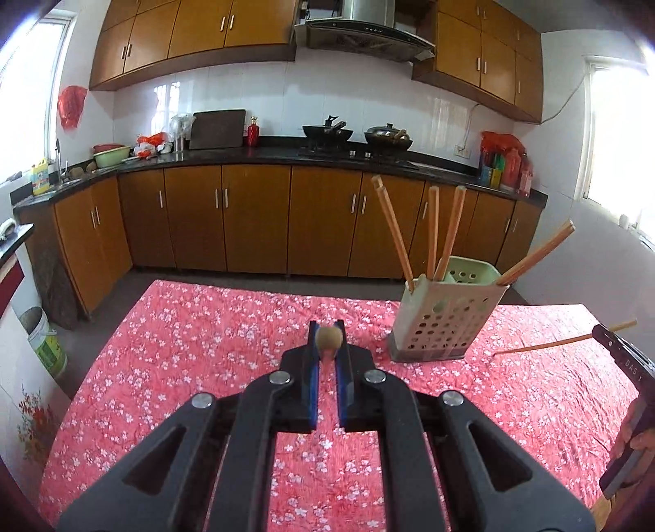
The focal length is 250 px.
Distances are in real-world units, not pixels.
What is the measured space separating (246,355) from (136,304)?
0.791 feet

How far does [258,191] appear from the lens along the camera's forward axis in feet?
4.243

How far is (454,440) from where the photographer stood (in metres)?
0.050

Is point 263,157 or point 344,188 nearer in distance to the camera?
point 263,157

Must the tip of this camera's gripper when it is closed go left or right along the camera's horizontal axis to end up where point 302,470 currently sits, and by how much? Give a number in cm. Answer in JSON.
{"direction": "left", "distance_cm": 2.4}

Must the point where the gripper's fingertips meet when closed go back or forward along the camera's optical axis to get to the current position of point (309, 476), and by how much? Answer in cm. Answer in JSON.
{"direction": "forward", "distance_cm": 5.4}

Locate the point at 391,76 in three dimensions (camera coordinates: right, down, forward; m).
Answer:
(0.492, -1.441, 1.455)

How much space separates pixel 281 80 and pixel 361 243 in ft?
4.336

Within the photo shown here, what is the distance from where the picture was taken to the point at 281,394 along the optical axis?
7.3cm

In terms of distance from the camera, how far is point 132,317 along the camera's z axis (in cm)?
32.6

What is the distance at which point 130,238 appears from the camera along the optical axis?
1.341 m

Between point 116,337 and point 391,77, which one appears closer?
point 116,337

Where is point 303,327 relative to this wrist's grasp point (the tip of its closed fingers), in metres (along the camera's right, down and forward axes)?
(-0.035, 0.057, 0.250)

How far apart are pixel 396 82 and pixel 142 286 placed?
2319mm

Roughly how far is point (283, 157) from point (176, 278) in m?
1.040

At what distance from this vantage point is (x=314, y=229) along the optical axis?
144.0 centimetres

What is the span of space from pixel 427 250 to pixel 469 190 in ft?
1.618

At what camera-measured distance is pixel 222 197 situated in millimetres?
1285

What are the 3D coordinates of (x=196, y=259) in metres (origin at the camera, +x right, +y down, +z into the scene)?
(-0.839, -0.050, 1.471)

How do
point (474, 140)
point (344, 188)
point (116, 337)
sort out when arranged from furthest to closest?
point (474, 140) → point (344, 188) → point (116, 337)

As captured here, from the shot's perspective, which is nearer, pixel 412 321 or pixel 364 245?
pixel 412 321

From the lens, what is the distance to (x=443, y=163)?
5.916 feet

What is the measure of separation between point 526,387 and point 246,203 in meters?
1.409

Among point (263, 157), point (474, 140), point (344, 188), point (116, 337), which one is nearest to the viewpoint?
point (116, 337)

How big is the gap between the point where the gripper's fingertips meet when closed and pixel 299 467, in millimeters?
180

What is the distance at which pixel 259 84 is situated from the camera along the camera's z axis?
142.9cm

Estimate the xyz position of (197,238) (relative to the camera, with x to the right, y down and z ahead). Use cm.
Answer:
(-79.1, -17.5, 139.6)
